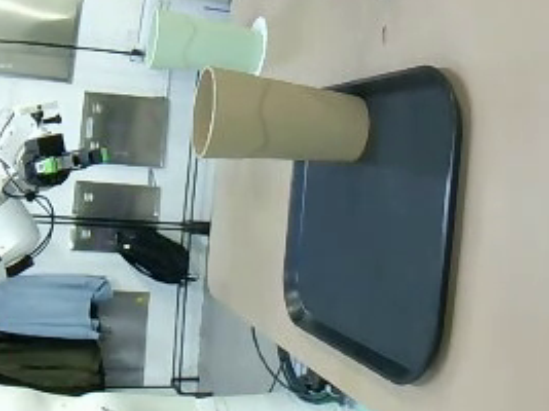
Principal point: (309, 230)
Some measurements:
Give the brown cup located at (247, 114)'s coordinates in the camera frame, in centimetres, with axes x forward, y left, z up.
(65.0, 5.7, 11.2)
